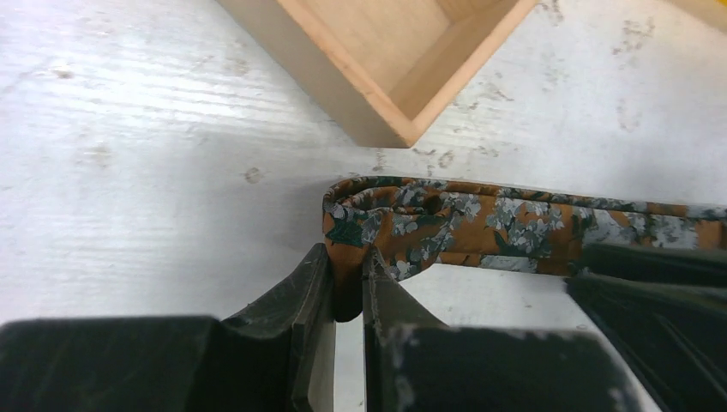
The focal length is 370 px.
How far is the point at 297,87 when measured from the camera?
166mm

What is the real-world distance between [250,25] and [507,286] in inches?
7.81

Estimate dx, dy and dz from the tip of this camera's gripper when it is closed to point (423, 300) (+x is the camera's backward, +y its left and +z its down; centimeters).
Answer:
(-6.0, -4.0, 3.4)

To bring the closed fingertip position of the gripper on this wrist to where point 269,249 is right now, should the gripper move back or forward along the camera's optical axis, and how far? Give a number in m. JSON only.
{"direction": "forward", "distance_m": 0.025}

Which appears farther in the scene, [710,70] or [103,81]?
[710,70]

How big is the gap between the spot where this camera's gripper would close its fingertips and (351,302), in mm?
25

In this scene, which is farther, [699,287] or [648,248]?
[648,248]

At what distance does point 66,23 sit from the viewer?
5.27 inches

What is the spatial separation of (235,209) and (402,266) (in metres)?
0.079

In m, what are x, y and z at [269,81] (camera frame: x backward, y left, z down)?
(-0.162, 0.040, -0.056)

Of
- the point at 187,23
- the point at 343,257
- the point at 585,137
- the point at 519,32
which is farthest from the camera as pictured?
the point at 585,137

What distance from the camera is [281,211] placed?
173 millimetres

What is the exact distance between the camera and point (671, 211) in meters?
0.254

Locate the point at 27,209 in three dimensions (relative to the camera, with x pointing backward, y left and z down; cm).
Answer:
(-13.9, 12.7, 0.0)

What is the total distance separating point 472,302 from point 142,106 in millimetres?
196

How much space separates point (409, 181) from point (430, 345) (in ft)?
0.508

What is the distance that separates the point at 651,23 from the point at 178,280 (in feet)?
1.028

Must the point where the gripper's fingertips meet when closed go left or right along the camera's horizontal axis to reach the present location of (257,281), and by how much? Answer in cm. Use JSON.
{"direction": "left", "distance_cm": 4.4}

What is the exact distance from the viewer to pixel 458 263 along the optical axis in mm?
207

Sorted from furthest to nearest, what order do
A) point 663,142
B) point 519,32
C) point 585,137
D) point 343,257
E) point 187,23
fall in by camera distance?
point 663,142 > point 585,137 > point 519,32 > point 187,23 > point 343,257

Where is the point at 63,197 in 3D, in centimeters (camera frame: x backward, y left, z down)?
(-14.3, 11.6, -0.5)

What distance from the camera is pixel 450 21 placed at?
0.182 meters

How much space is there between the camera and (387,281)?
0.102 metres

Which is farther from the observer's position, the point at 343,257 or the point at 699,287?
the point at 699,287

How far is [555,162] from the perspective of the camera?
0.740ft

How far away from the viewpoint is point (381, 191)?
0.168 m

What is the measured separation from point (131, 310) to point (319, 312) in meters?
0.119
